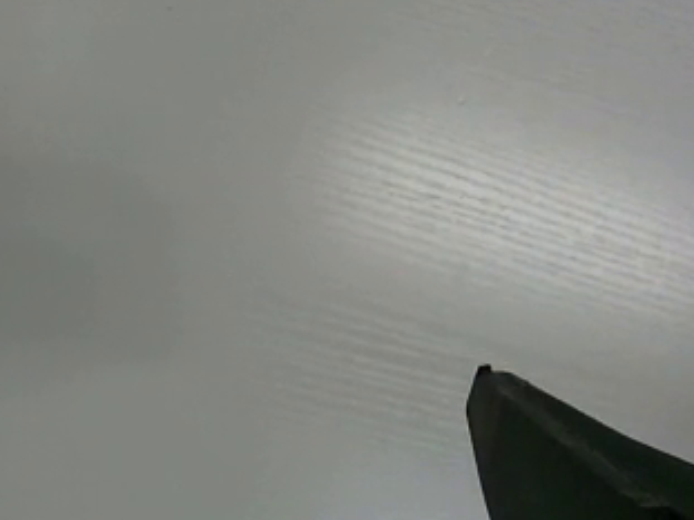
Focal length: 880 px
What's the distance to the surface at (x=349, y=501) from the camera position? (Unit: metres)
0.367 m

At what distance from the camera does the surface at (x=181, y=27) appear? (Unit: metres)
0.326 m

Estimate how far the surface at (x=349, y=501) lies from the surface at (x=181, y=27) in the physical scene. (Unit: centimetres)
20.3 cm

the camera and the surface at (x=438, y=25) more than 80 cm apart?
No

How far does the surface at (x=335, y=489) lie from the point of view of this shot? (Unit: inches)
14.4 in

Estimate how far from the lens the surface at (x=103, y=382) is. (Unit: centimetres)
34.1 cm

